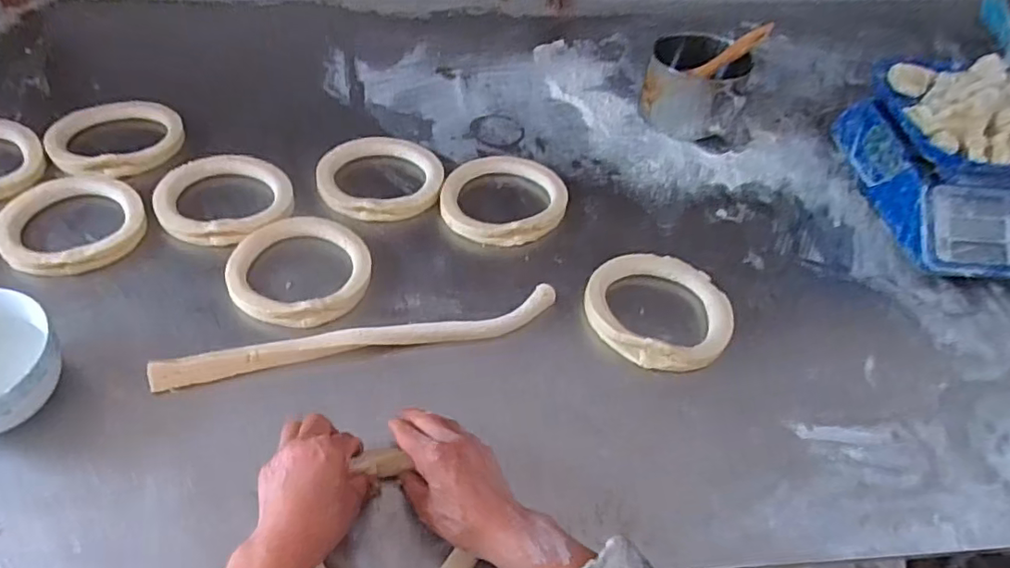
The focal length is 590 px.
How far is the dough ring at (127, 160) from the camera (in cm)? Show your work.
Endpoints: (45, 152), (184, 129)
True span ≈ 20.5 cm
Span in the image = √((184 − 45)² + (152 − 129)²) = 141 px
Depth = focal length × true span ÷ span in the image = 590 × 20.5 ÷ 141 = 85.8 cm
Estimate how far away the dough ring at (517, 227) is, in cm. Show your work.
Endpoints: (438, 199), (568, 199)
True span ≈ 17.5 cm
Span in the image = 568 − 438 = 130 px
Depth = focal length × true span ÷ span in the image = 590 × 17.5 ÷ 130 = 79.4 cm
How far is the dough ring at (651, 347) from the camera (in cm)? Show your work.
Endpoints: (583, 310), (733, 311)
True span ≈ 17.2 cm
Span in the image = √((733 − 583)² + (311 − 310)²) = 150 px
Depth = focal length × true span ÷ span in the image = 590 × 17.2 ÷ 150 = 67.7 cm
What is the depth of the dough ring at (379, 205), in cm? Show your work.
Endpoints: (315, 175), (445, 175)
True span ≈ 18.1 cm
Span in the image = 445 − 315 = 130 px
Depth = focal length × true span ÷ span in the image = 590 × 18.1 ÷ 130 = 82.1 cm
